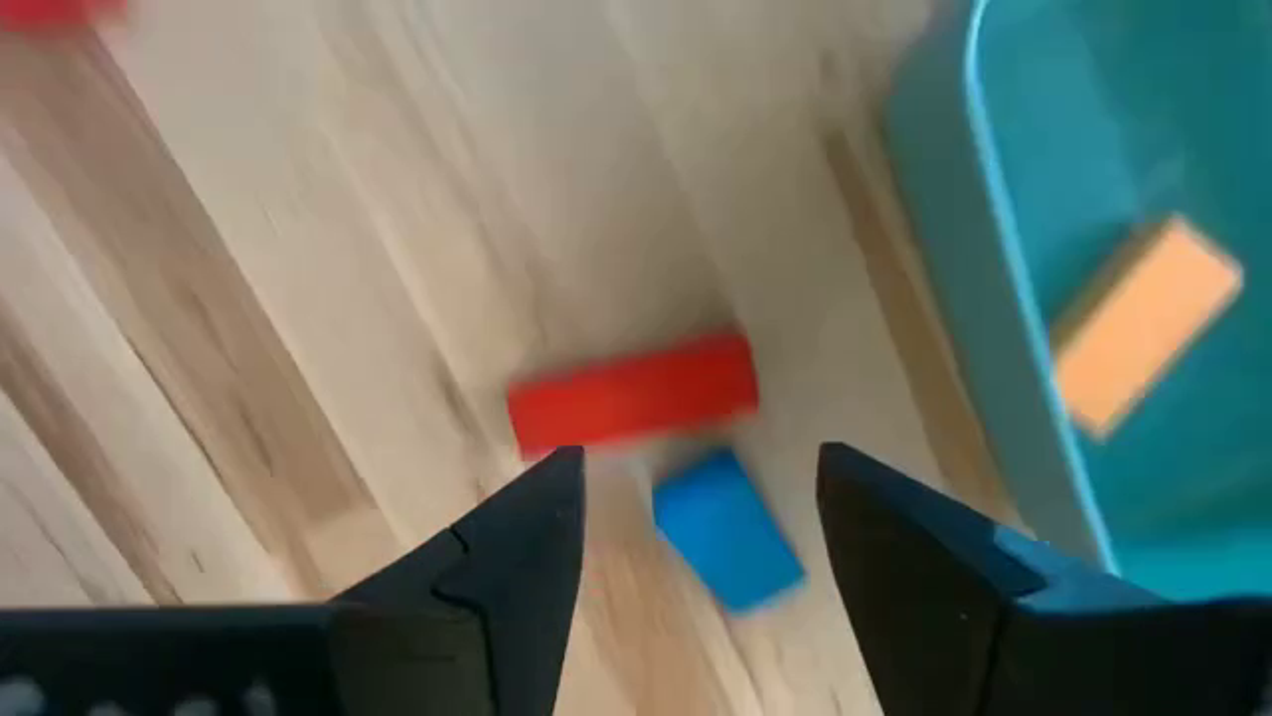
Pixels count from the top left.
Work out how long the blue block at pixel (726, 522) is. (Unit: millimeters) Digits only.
58
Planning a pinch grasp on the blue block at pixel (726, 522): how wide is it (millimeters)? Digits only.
32
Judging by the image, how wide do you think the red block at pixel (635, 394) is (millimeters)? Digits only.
26
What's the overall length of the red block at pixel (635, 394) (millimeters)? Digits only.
76
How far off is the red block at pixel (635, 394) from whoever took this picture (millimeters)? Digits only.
196
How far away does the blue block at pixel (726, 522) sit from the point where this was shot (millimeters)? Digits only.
202
